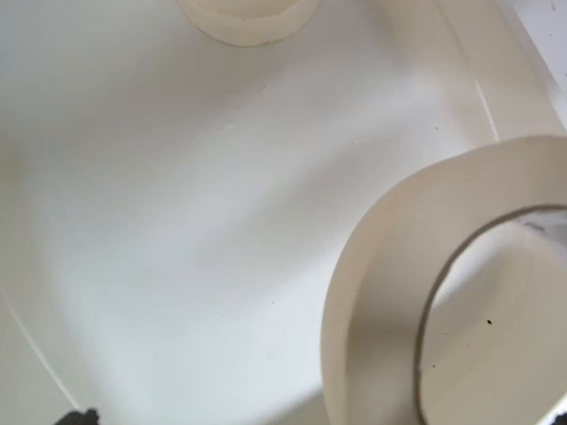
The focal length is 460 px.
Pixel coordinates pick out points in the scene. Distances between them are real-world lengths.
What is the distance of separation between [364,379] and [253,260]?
204 millimetres

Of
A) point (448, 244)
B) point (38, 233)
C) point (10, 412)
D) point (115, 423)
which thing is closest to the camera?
point (448, 244)

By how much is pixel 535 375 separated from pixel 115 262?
26.3 cm

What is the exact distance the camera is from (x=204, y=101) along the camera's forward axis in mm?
330

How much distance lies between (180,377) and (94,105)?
18.2 cm

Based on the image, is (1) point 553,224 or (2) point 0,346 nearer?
(1) point 553,224

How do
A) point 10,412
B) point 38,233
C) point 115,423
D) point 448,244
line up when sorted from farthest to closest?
point 38,233, point 115,423, point 10,412, point 448,244

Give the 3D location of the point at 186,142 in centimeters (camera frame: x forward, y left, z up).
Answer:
(32.7, 6.6, 4.7)

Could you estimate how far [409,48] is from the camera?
329mm

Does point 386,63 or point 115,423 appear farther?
point 386,63

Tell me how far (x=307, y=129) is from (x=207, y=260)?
0.358 ft

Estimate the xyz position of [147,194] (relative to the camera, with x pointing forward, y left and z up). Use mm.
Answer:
(325, 91, 13)

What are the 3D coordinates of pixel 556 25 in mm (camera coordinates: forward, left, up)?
(329, -212, 135)

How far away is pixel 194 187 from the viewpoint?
324 mm

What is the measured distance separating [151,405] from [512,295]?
0.24 meters

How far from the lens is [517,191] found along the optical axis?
0.12 metres

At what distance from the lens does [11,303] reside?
0.909 ft

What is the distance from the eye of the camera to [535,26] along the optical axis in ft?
1.08

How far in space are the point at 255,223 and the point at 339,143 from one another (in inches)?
3.13

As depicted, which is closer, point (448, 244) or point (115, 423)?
point (448, 244)

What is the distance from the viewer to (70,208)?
0.33m

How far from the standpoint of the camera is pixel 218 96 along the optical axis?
330mm

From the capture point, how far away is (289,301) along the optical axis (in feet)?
1.03
